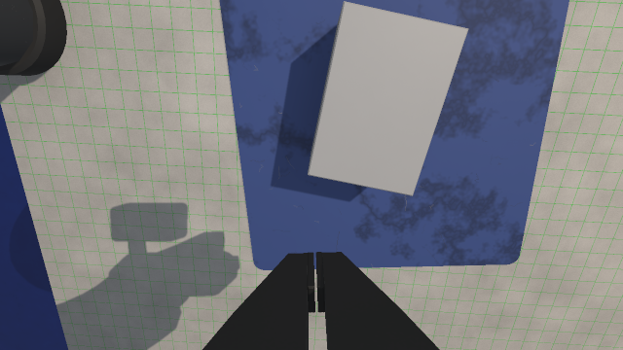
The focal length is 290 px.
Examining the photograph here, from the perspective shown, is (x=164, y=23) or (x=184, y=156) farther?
(x=184, y=156)

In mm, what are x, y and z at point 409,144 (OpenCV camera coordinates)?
(62, -19, 181)

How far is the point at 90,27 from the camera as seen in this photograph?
22.8 cm

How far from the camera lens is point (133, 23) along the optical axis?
226 millimetres

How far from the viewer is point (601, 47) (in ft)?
0.723

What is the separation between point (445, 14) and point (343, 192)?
16.2 cm

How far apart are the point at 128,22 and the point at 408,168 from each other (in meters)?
0.241

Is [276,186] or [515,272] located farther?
[515,272]

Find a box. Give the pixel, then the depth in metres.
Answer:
(383, 97), 0.173 metres

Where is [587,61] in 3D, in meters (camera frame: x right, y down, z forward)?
(0.216, -0.089, 0.224)

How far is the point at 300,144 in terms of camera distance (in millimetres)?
250

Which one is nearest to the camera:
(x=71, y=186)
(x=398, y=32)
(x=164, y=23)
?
(x=398, y=32)

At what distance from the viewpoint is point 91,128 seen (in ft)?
0.830

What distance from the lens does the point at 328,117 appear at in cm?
17.7

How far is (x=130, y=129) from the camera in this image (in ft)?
0.827

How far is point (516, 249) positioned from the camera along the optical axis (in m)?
0.274

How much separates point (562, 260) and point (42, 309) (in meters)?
1.732

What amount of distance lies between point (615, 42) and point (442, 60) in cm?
17.0
